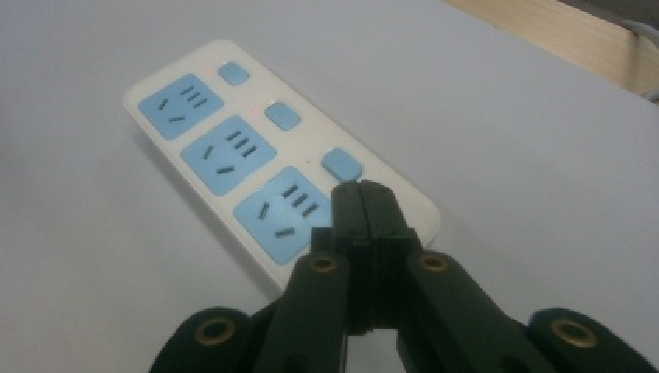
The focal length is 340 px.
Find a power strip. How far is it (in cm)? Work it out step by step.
Pixel: (257, 149)
Opposite edges: (219, 218), (331, 120)
Apparent span = sqrt((331 - 219)^2 + (218 - 120)^2) = 149 px
Physical span: about 7.1 cm
Distance = focal length * physical span / apparent span = 340 * 7.1 / 149 = 16.2 cm
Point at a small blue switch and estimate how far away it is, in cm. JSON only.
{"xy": [342, 165], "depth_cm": 15.3}
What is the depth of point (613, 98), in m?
0.211
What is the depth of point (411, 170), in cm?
18.7
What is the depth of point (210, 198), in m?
0.148
